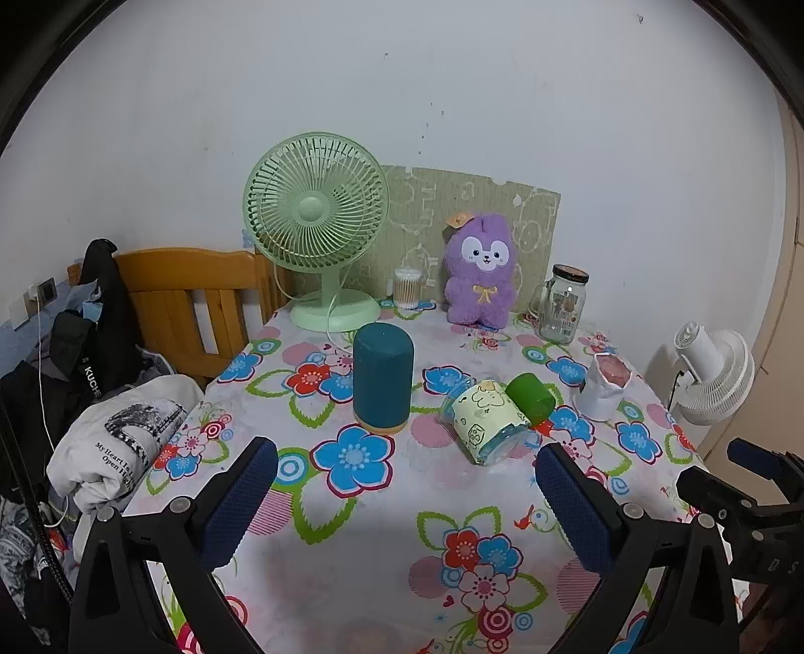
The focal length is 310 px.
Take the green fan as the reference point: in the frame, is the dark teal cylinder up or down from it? Down
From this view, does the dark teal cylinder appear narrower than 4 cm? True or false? False
